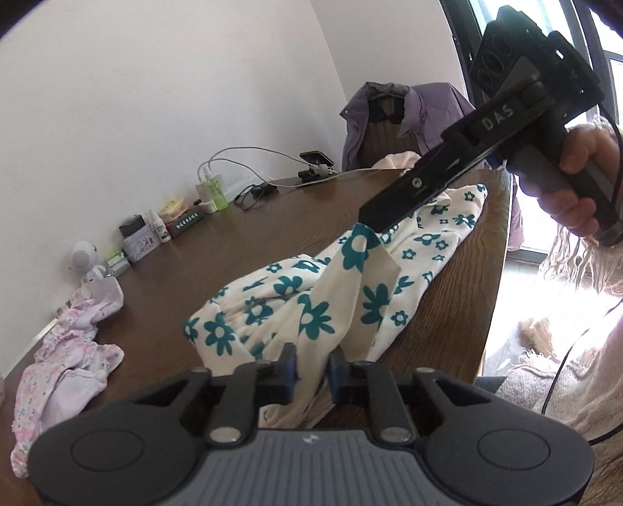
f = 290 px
Range to the dark brown wood-grain table at (217, 248)?
Roughly 0.49 m.
closest to cam between the chair at (393, 116) and the surface at (131, 324)?
The surface at (131, 324).
Kindly provide the distance between the dark brown wood-grain table at (217, 248) and the chair at (393, 116).
Roughly 0.79 m.
Who's farther from the camera here, the surface at (99, 171) or the surface at (141, 350)?
The surface at (99, 171).
Distance between the surface at (131, 324) and the surface at (141, 350) please
Roughly 0.09 m.
dist the surface at (440, 384) to the surface at (99, 171)?
Roughly 0.83 m.
How much distance separates the camera from the surface at (236, 420)?
Roughly 0.06 m.
